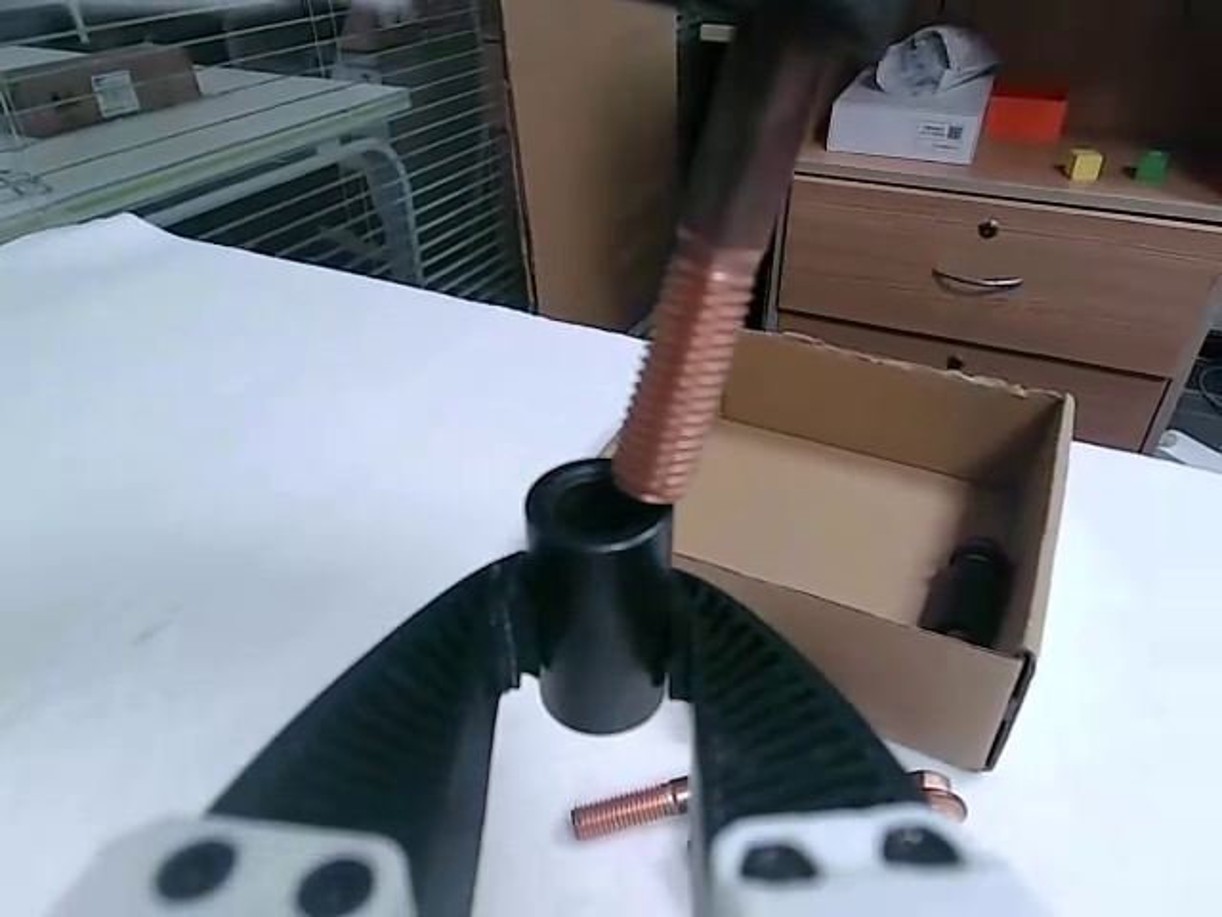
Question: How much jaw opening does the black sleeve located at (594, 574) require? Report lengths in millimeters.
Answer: 19

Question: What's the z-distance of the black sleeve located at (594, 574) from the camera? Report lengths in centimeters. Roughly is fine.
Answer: 11

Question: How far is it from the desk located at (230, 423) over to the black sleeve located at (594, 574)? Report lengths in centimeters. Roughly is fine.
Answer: 36

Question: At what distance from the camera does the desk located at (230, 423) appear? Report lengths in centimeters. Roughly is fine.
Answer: 42

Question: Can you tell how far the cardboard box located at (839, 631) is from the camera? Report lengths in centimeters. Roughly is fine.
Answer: 26

